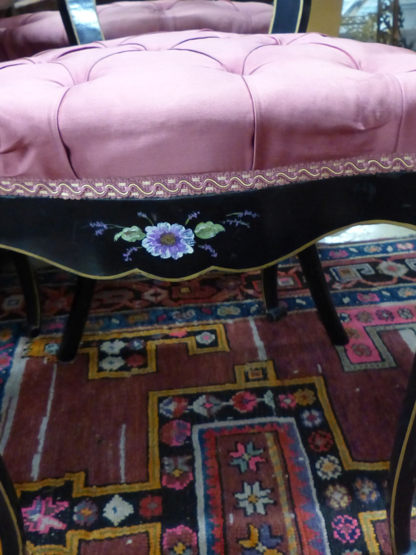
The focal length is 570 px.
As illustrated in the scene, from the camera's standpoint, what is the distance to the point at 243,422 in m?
0.88

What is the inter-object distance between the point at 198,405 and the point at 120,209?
0.53 m

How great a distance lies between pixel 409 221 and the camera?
472 mm

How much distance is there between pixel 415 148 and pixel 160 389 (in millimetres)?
630

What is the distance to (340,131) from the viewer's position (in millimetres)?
419

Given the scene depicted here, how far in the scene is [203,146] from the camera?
407mm

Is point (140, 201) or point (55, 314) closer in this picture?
point (140, 201)

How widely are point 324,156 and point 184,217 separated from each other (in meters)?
0.12

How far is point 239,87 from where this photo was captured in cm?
41

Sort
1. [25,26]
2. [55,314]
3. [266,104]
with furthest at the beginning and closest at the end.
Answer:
[55,314] → [25,26] → [266,104]

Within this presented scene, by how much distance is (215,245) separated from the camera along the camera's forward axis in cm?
45

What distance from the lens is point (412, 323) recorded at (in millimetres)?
1050

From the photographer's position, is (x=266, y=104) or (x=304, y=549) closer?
(x=266, y=104)

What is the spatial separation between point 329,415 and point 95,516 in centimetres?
35

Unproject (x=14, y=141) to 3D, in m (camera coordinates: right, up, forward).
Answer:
(-0.14, 0.10, 0.42)

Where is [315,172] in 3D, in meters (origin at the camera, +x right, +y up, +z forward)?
(0.08, 0.08, 0.44)

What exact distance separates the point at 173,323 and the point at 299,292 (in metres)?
0.26

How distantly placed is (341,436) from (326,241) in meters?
0.62

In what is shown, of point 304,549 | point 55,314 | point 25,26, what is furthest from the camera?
point 55,314

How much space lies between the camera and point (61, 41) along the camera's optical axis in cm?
92

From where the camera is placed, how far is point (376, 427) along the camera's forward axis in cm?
85

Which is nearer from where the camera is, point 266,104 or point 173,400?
point 266,104

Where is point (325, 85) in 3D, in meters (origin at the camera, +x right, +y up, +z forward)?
(0.09, 0.14, 0.41)
